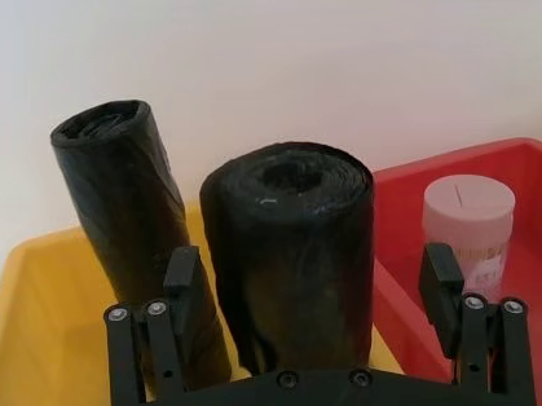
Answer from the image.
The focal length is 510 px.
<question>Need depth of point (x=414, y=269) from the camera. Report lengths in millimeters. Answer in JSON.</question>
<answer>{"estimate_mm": 380}</answer>
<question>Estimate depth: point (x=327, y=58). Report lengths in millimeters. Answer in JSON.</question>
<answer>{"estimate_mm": 377}</answer>
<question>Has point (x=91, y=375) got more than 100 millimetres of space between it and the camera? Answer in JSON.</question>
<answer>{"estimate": true}</answer>
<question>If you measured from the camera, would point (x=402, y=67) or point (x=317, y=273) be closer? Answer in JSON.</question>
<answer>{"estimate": "point (x=317, y=273)"}</answer>
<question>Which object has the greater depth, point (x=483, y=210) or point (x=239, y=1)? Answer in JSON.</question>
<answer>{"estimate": "point (x=239, y=1)"}</answer>
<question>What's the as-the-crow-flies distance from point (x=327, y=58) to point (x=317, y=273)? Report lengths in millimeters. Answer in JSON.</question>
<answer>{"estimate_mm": 266}</answer>
